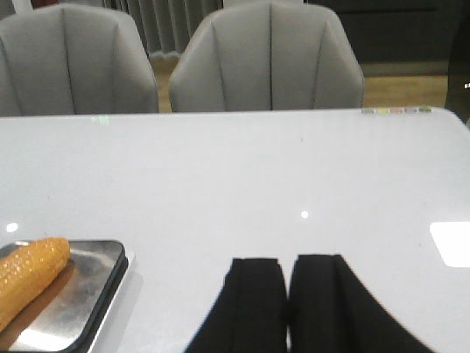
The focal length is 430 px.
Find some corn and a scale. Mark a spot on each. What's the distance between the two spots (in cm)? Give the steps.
Corn: at (31, 267), depth ≈ 38.7 cm
Scale: at (47, 344), depth ≈ 35.4 cm
Gap in the image plane ≈ 6.4 cm
Depth gap = 38.7 - 35.4 = 3.3 cm
Straight-line distance = √(gap in the image plane² + depth gap²) = √(6.4² + 3.3²) = 7.2 cm
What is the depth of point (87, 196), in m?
0.614
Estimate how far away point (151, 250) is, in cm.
50.6
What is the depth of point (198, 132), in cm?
79.0
